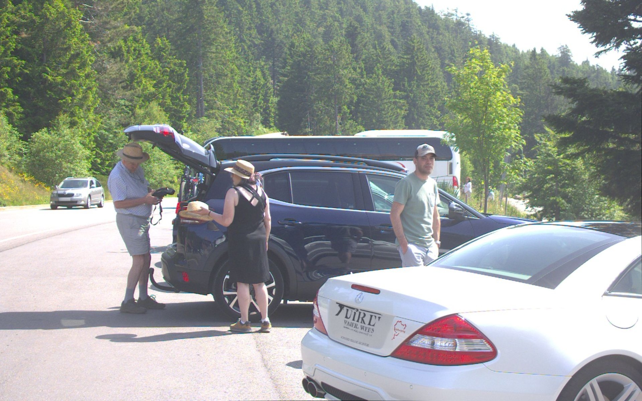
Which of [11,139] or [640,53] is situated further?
[11,139]

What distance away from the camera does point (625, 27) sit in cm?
1969

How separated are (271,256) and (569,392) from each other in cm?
541

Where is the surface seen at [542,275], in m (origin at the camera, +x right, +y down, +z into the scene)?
(1.07, 0.38, 5.51)

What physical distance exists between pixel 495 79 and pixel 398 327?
21.6m

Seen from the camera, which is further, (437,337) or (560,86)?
(560,86)

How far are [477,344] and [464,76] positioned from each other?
22.0 meters

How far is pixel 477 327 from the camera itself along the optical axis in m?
5.40

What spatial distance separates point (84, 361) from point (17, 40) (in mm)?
71436

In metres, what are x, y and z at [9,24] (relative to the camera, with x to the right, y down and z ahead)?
(-20.75, -11.44, 76.88)

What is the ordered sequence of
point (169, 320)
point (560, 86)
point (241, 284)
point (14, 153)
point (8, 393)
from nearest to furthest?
point (8, 393) → point (241, 284) → point (169, 320) → point (560, 86) → point (14, 153)

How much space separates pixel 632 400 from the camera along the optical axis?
18.4 ft

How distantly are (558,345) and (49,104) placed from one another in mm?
77131

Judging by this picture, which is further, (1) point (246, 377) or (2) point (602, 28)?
(2) point (602, 28)

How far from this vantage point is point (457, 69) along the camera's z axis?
27.0 meters

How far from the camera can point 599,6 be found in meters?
19.9

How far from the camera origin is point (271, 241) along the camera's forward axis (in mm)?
10590

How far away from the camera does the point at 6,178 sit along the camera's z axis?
202 ft

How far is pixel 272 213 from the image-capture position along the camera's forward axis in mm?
10589

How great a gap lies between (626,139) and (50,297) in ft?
38.2

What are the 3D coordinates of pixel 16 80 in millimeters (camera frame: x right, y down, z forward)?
(-20311, -7731, 76866)

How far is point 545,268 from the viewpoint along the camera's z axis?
5.78 m

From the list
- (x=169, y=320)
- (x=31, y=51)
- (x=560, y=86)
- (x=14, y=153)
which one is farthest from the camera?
(x=31, y=51)
